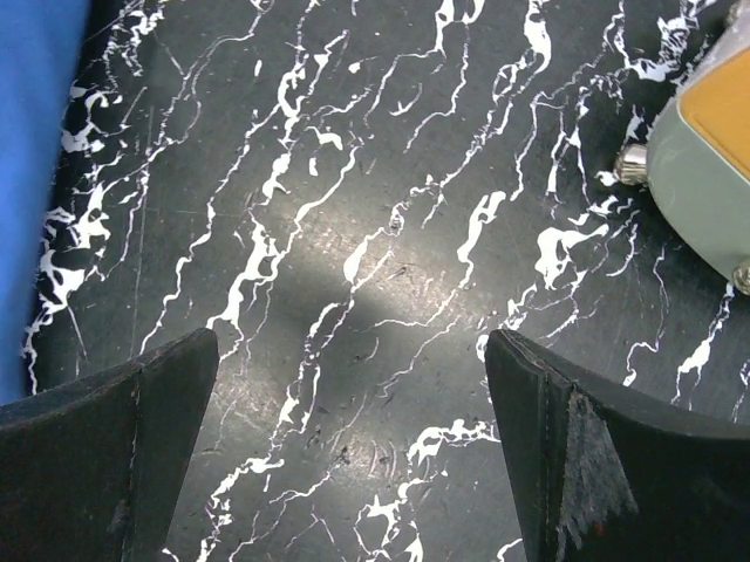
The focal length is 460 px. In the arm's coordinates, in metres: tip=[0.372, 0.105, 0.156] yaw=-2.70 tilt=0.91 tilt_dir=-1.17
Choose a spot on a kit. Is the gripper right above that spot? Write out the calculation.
Kit: at (33, 164)
Spot straight below the gripper: (344, 318)
Gap right in the image ≈ -0.156 m
Gap up in the image ≈ 0.079 m
Image right, in the arm's axes = (cos(yaw), sin(yaw)) = (cos(-2.70), sin(-2.70)) = (-0.904, -0.427)
Image up, in the arm's axes = (-sin(yaw), cos(yaw)) = (0.427, -0.904)
Move = gap right × image right + gap up × image up = -0.156 × (-0.904, -0.427) + 0.079 × (0.427, -0.904) = (0.175, -0.005) m
New position = tip + move = (0.372, 0.105) + (0.175, -0.005) = (0.547, 0.100) m
Length of the move = √(0.175² + (-0.005)²) = 0.175 m
Lined up (within 0.02 m)? 0.175 ≥ 0.02, so no
